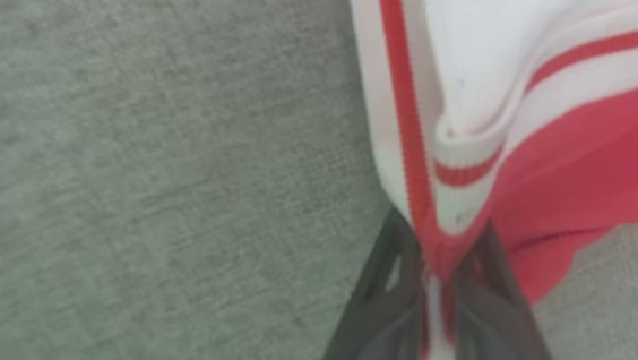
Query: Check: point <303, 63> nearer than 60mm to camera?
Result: Nope.
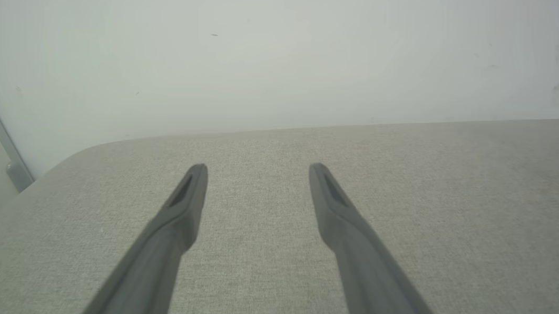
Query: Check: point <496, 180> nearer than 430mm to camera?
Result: Yep.
